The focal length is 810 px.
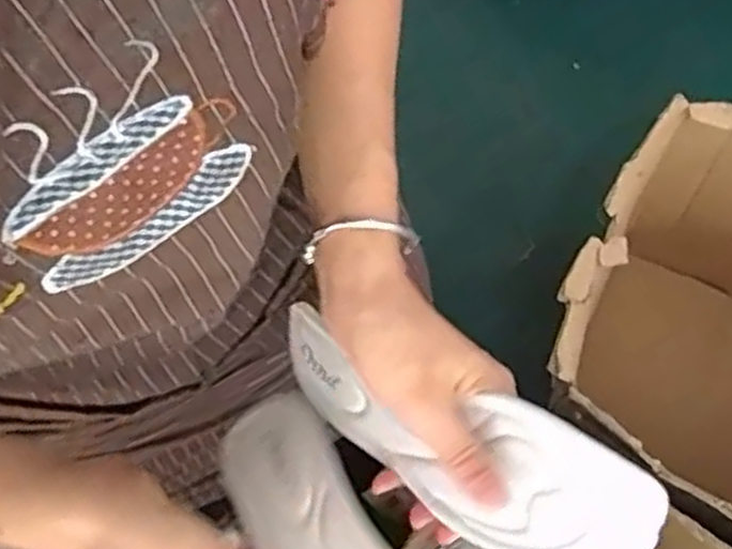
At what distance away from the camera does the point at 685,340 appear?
1298mm

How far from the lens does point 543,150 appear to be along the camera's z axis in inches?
59.68

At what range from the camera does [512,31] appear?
62.77 inches

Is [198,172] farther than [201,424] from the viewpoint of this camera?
No

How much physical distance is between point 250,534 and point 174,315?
4.63 inches

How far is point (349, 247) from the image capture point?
358 millimetres

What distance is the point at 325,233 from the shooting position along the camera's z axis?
0.366 meters

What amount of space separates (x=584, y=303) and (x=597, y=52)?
2.754ft

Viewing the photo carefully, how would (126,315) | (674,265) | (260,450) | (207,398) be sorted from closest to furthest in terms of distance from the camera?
(126,315)
(260,450)
(207,398)
(674,265)

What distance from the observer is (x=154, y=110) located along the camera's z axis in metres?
0.271

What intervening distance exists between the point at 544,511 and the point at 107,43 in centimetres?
24.3

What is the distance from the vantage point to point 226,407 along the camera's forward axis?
20.09 inches

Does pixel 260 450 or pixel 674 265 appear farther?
pixel 674 265

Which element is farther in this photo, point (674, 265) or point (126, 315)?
point (674, 265)

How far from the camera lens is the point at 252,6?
0.852 ft

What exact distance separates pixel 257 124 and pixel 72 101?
0.218ft

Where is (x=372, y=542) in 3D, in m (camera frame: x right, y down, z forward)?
(0.004, 0.129, 0.389)

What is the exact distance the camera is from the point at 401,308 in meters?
0.350

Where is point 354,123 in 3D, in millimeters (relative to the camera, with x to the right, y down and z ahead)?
(-3, -66, 365)

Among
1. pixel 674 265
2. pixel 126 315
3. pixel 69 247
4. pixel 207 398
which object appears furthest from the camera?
pixel 674 265

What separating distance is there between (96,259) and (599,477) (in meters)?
0.210

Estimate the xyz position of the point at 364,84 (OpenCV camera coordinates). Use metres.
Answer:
(0.001, -0.085, 0.370)

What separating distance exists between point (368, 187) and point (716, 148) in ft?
2.751
